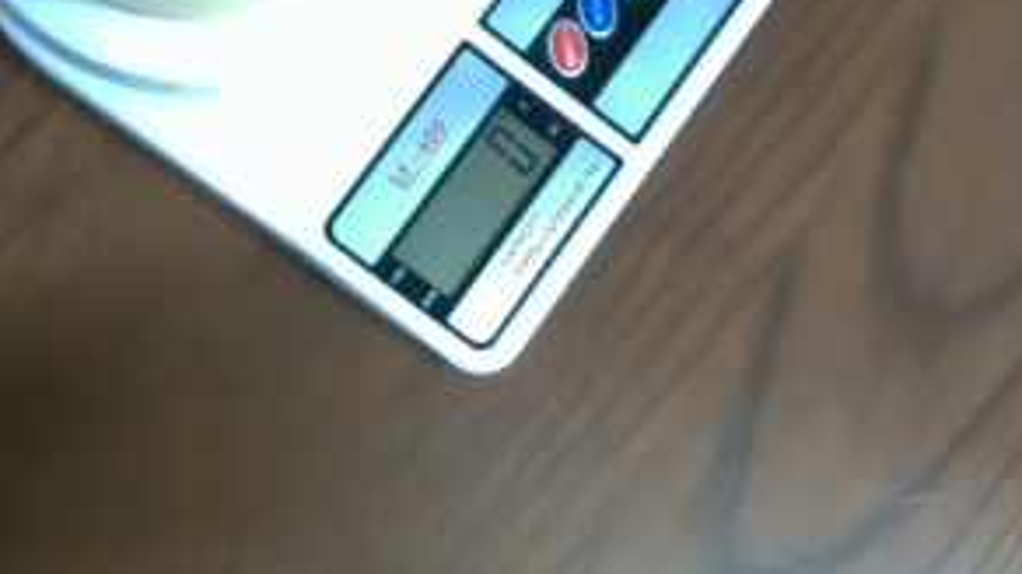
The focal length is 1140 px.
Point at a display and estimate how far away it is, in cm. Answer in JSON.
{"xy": [502, 169], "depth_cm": 31.2}
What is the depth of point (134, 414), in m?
0.318
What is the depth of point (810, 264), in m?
0.331
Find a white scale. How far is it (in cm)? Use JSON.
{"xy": [432, 103], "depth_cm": 31.0}
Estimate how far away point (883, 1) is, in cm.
34.2
